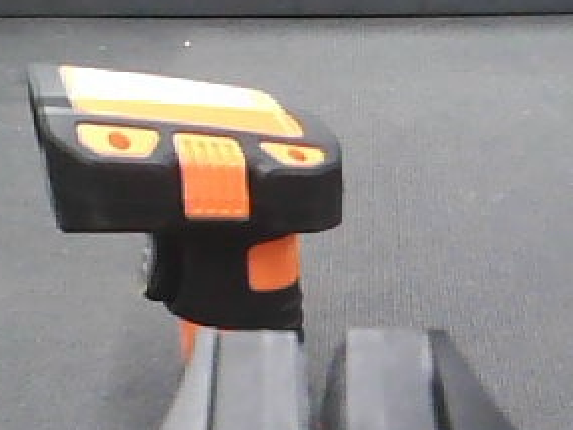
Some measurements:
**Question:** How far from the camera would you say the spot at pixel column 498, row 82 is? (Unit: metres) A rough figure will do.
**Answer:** 0.75 metres

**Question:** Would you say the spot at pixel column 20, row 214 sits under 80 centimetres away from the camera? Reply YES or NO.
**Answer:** YES

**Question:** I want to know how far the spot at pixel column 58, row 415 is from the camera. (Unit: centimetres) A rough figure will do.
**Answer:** 45 centimetres

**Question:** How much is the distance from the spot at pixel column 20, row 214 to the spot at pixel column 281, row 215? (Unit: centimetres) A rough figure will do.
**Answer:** 34 centimetres

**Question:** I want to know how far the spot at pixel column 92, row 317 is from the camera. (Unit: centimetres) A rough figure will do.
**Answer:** 51 centimetres

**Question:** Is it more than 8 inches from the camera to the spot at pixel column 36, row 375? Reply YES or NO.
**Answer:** YES

